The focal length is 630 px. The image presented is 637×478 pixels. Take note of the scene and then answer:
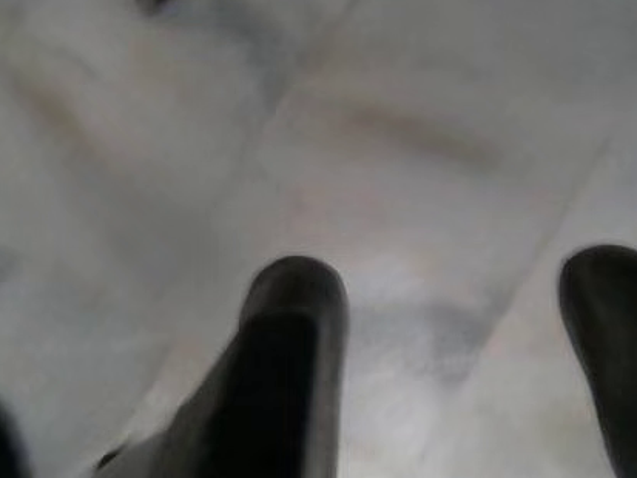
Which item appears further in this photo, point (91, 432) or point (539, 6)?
point (539, 6)

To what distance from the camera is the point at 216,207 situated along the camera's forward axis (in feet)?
2.13

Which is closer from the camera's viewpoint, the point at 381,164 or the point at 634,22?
the point at 381,164

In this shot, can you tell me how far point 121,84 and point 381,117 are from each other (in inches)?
10.80

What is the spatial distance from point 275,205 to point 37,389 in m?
0.29

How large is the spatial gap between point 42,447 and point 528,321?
495 millimetres

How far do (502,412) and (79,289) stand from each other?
442 millimetres

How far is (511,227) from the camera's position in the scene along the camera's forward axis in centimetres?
65.2

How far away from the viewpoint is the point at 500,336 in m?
0.63

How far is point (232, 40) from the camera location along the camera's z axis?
0.68 metres

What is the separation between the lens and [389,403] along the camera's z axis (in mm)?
623

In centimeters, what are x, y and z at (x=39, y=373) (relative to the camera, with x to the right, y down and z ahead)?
(-26.7, 13.0, 61.9)

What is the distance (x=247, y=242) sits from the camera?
643 millimetres

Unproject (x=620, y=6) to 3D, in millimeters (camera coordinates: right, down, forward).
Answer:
(386, -297, 766)

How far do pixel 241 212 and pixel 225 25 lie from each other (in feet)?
0.67

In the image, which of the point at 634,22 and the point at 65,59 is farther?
the point at 634,22

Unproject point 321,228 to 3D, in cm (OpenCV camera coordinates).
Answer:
(0.4, -1.0, 64.7)

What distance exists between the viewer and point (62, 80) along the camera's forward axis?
669 mm

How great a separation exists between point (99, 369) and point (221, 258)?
0.16 metres

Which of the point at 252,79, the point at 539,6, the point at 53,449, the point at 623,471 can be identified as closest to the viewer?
the point at 623,471

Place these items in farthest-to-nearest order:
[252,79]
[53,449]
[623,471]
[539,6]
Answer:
1. [539,6]
2. [252,79]
3. [53,449]
4. [623,471]

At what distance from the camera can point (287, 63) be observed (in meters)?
0.68

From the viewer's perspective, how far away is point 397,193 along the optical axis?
65.5 cm
